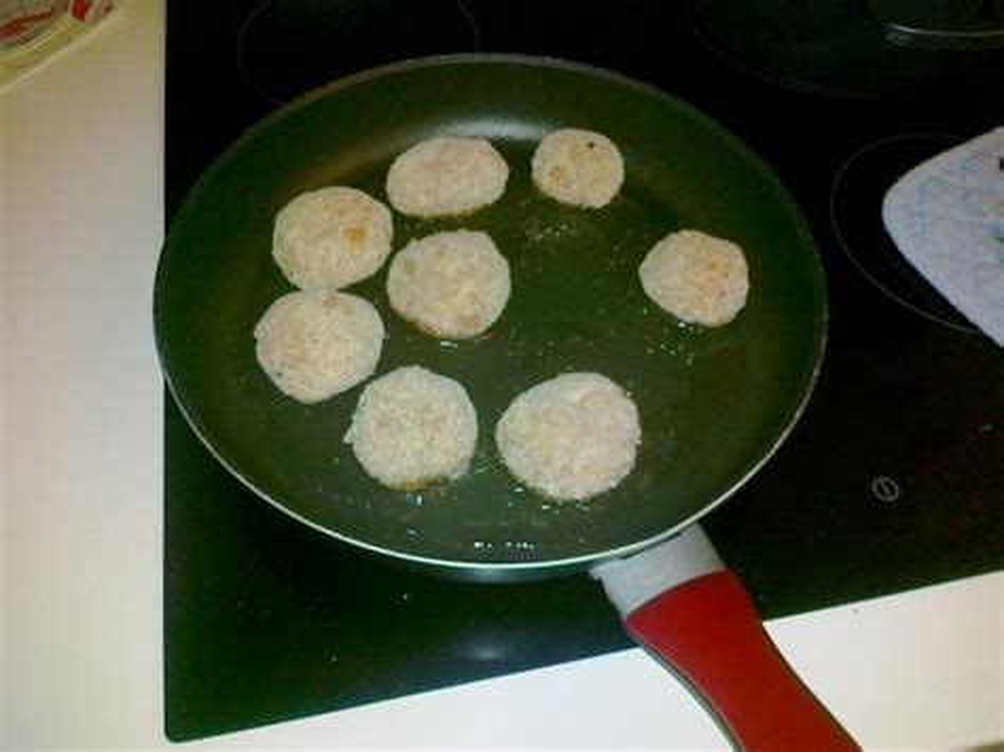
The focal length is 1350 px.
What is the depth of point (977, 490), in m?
0.603
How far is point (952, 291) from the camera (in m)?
0.663
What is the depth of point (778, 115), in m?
0.733
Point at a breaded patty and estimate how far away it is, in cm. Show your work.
Position in the image: (570, 437)
Endpoints: (498, 448), (638, 424)
Size in the image = √((638 - 498)² + (448 - 424)²) = 142 px
True size ≈ 6.2 cm
Depth = focal length × true size / size in the image = 1350 × 6.2 / 142 = 58.9 cm
